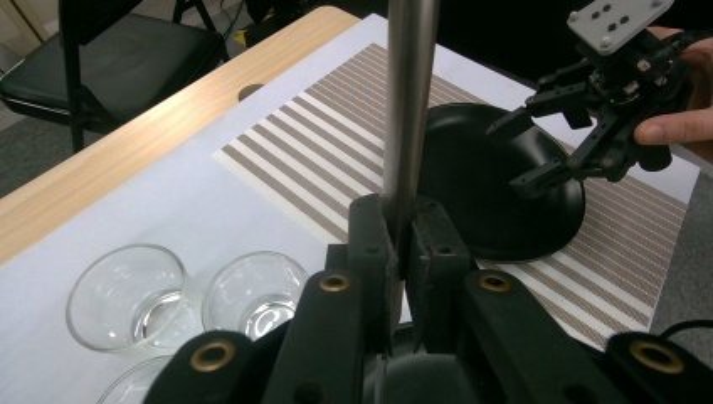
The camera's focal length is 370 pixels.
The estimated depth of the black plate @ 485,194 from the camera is 39.9 centimetres.
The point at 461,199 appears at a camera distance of 39.3 centimetres.
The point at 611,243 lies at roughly 38.1 centimetres from the camera.
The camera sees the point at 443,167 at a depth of 41.5 centimetres.
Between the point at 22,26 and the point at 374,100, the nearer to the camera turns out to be the point at 374,100.
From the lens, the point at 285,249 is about 35.5 centimetres away.
